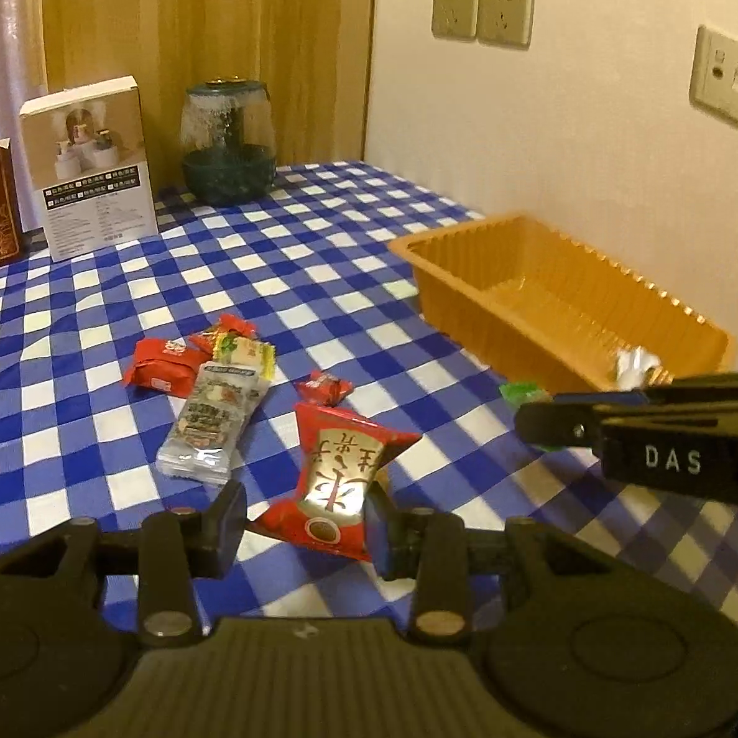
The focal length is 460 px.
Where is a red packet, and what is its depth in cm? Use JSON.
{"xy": [342, 446], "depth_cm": 15.2}
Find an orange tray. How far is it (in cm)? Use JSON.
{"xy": [539, 305], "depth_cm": 41.4}
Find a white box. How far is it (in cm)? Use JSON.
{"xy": [84, 137], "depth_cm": 40.3}
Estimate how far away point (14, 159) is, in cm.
47.1
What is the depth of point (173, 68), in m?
0.516
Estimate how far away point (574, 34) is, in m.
0.346
